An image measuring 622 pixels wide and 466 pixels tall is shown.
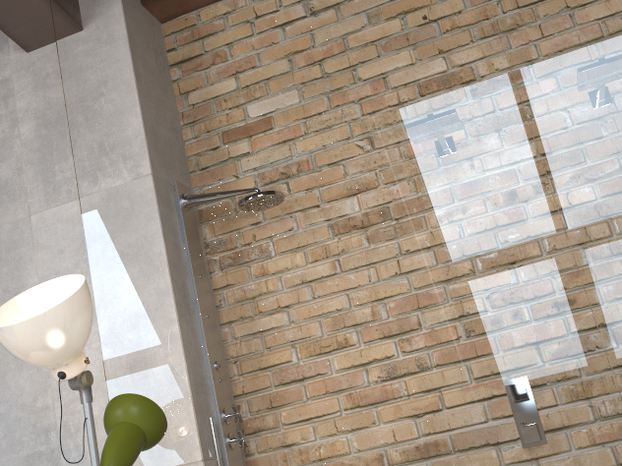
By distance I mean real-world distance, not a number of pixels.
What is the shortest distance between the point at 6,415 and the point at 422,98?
2.10m

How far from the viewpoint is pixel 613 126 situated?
2375mm

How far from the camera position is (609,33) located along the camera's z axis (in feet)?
7.97

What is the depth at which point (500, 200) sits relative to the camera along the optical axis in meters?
2.42

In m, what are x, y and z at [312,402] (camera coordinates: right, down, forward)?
(0.00, 0.47, 2.46)

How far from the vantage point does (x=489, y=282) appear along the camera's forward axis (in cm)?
239

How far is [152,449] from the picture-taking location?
257 centimetres

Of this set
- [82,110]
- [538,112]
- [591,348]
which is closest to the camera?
[591,348]

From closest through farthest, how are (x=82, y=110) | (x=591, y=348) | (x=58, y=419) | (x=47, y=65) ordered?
(x=591, y=348) < (x=82, y=110) < (x=58, y=419) < (x=47, y=65)

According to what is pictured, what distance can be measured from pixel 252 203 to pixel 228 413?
0.62m

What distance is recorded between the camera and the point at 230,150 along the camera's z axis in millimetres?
2693

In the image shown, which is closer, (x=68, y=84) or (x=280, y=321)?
(x=280, y=321)

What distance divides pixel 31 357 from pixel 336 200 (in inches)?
37.9

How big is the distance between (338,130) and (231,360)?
75 centimetres

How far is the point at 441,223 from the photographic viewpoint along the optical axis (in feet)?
8.06

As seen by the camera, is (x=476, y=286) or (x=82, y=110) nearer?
(x=476, y=286)

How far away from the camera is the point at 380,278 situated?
2.48 metres

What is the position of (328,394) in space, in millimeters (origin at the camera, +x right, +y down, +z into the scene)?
(47, 448, 2451)

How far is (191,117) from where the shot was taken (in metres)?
2.76

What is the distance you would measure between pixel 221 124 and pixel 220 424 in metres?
0.91

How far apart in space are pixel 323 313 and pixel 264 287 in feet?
0.65

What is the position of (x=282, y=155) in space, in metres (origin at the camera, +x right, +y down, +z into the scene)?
(-0.09, -0.23, 2.64)
